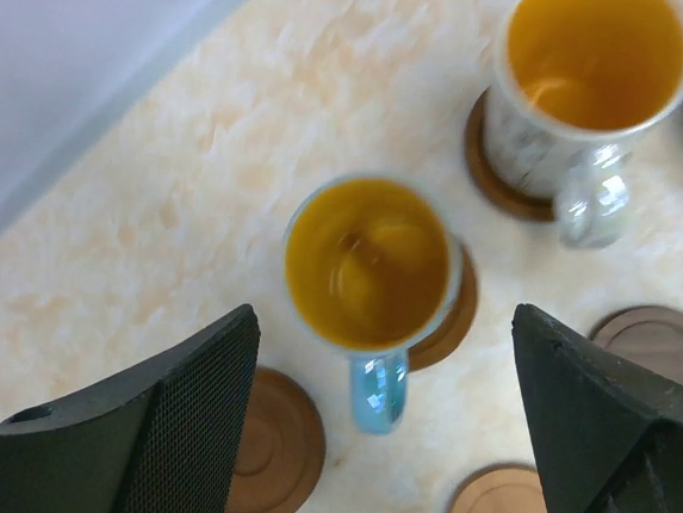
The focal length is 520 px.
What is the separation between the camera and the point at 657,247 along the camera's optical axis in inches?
12.70

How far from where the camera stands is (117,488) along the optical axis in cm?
7.3

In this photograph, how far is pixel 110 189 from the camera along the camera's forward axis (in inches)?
16.53

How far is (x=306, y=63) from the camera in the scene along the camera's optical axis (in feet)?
1.298

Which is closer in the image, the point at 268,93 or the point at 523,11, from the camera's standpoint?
the point at 523,11

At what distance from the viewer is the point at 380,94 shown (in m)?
0.379

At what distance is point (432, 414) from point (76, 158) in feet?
1.118

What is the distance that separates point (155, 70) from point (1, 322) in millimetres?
233

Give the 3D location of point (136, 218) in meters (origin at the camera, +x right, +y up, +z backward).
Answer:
(-0.157, 0.029, -0.411)

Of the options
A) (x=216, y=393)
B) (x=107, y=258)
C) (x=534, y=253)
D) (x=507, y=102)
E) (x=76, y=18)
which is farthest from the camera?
(x=107, y=258)

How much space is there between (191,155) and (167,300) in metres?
0.112

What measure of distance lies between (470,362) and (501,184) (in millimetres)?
121

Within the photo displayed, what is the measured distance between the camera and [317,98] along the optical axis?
0.390m

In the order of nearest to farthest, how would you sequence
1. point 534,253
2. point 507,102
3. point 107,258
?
point 507,102, point 534,253, point 107,258

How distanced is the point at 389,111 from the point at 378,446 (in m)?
0.237

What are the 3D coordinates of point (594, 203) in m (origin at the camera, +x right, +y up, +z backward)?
(0.118, 0.025, -0.231)

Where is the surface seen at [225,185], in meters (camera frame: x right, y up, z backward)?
(-0.086, 0.054, -0.398)

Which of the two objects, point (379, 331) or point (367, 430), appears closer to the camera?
point (367, 430)

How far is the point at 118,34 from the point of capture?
39.5cm

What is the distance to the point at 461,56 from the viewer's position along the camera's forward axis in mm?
369

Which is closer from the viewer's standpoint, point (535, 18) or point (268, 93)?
point (535, 18)

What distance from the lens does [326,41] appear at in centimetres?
39.5

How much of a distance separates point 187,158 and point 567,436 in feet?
1.197
